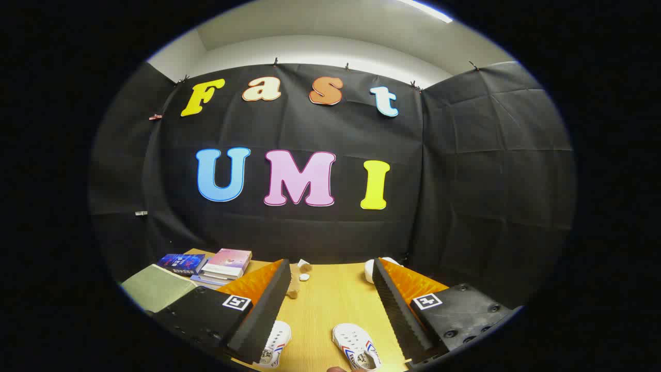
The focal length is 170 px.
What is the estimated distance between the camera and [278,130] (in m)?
0.801

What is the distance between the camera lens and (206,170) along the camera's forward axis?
0.712 m

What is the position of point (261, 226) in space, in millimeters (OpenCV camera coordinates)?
(-374, 193, 788)

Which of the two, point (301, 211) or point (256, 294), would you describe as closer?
point (256, 294)

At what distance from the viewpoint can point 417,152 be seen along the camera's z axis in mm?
1019

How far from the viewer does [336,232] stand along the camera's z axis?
34.26 inches

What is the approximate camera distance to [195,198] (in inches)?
28.10

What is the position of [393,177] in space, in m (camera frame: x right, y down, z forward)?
(0.347, -0.104, 0.965)

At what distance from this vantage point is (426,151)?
1029 mm

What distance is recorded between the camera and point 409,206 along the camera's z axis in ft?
3.273

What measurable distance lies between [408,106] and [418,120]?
145 mm

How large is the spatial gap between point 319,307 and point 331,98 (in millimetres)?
1156

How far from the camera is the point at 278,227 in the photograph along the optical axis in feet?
2.640

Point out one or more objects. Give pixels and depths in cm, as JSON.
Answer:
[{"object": "desk", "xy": [330, 299], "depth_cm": 46.9}]

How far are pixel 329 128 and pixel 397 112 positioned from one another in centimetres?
52.8

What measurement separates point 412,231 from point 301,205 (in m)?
0.733

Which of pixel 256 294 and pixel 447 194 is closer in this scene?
pixel 256 294
